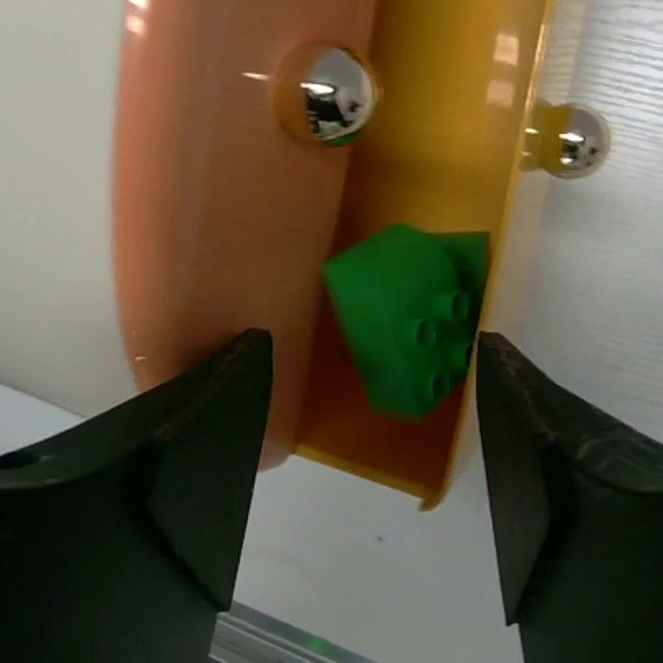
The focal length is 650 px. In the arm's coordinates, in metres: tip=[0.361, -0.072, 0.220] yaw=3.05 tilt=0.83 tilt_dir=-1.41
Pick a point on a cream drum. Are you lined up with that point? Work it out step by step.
Cream drum: pixel (12, 118)
Where the gripper would land if it went straight down: (487, 269)
Gap right in the image ≈ -0.052 m
Gap up in the image ≈ 0.046 m
Image right, in the arm's axes = (cos(yaw), sin(yaw)) = (cos(3.05), sin(3.05)) = (-0.996, 0.091)
Image up, in the arm's axes = (-sin(yaw), cos(yaw)) = (-0.091, -0.996)
Move = gap right · image right + gap up · image up = -0.052 · (-0.996, 0.091) + 0.046 · (-0.091, -0.996) = (0.048, -0.051) m
New position = tip + move = (0.361, -0.072) + (0.048, -0.051) = (0.409, -0.123) m
Distance to move = √(0.048² + (-0.051)²) = 0.070 m
Lined up (within 0.02 m)? 0.070 ≥ 0.02, so no
